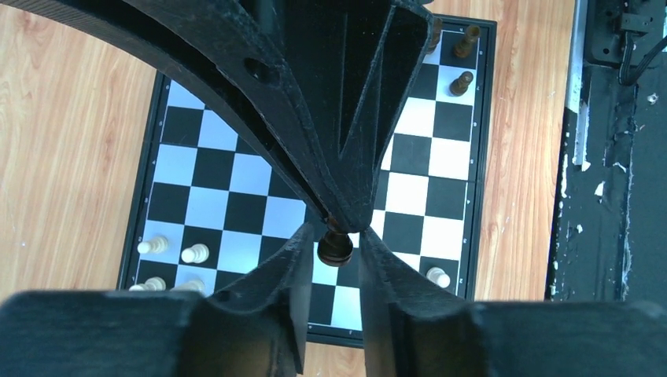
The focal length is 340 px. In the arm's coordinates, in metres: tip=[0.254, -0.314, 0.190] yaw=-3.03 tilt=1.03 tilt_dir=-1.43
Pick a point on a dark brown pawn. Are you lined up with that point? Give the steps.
Dark brown pawn: pixel (464, 46)
Where the gripper would land, going straight down: (336, 231)
Gap right in the image ≈ 0.108 m
Gap up in the image ≈ 0.171 m
Image right, in the arm's axes = (cos(yaw), sin(yaw)) = (cos(-3.03), sin(-3.03)) = (-0.994, -0.111)
Image up, in the arm's axes = (-sin(yaw), cos(yaw)) = (0.111, -0.994)
Move = gap right * image right + gap up * image up = 0.108 * (-0.994, -0.111) + 0.171 * (0.111, -0.994) = (-0.088, -0.182) m
New position = tip + move = (0.254, -0.314) + (-0.088, -0.182) = (0.166, -0.496) m
Length of the move = sqrt((-0.088)^2 + (-0.182)^2) = 0.202 m
Lined up (within 0.02 m)? 0.202 >= 0.02, so no
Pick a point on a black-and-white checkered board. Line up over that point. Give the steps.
Black-and-white checkered board: pixel (223, 204)
Where the gripper would land, going straight down: (336, 231)
Gap right in the image ≈ -0.110 m
Gap up in the image ≈ 0.025 m
Image right, in the arm's axes = (cos(yaw), sin(yaw)) = (cos(-3.03), sin(-3.03)) = (-0.994, -0.111)
Image up, in the arm's axes = (-sin(yaw), cos(yaw)) = (0.111, -0.994)
Move = gap right * image right + gap up * image up = -0.110 * (-0.994, -0.111) + 0.025 * (0.111, -0.994) = (0.112, -0.013) m
New position = tip + move = (0.254, -0.314) + (0.112, -0.013) = (0.366, -0.327) m
Length of the move = sqrt(0.112^2 + (-0.013)^2) = 0.113 m
Already lined up (within 0.02 m)? 0.113 >= 0.02, so no
